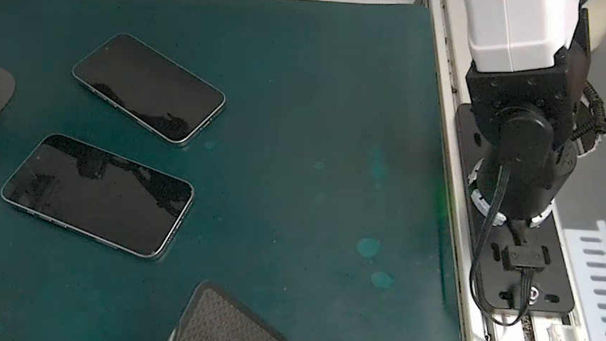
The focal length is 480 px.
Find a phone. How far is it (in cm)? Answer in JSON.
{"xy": [117, 201], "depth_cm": 39.3}
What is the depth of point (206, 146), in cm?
43.4
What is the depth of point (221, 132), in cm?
44.3
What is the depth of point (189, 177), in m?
0.415
